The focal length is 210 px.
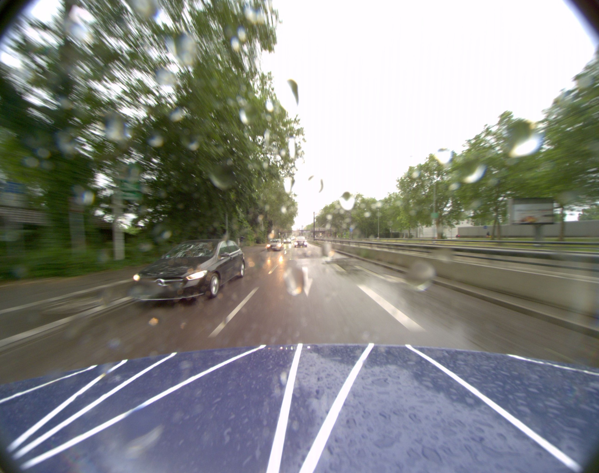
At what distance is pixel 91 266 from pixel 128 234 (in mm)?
7858

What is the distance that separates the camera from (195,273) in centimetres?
506

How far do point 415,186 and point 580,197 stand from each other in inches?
898

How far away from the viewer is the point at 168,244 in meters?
14.4

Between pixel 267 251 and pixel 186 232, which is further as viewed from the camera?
pixel 267 251

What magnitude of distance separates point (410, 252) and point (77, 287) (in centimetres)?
1165

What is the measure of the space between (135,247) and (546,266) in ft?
67.9

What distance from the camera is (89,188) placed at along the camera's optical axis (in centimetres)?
903

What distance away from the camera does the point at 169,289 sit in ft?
15.6

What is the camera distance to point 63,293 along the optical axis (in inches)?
241

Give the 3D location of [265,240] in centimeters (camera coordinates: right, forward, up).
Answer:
(-866, 5225, -50)

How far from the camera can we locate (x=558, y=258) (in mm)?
9876

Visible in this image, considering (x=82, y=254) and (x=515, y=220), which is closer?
(x=82, y=254)

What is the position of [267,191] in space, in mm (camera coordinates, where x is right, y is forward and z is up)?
(-7707, 48242, 10872)

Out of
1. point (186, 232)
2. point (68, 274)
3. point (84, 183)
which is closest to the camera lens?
point (68, 274)

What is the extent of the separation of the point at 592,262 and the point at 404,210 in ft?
208

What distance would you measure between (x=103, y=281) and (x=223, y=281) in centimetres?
525

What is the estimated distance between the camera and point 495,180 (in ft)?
80.4

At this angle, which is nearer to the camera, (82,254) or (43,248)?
(82,254)

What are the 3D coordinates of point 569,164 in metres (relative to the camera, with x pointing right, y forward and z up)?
(22.82, 17.87, 6.29)

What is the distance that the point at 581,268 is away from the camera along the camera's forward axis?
9.14m

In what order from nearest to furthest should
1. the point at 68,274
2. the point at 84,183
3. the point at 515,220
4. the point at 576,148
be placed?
the point at 68,274 → the point at 84,183 → the point at 576,148 → the point at 515,220

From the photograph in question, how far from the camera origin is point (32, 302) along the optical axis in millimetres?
5291
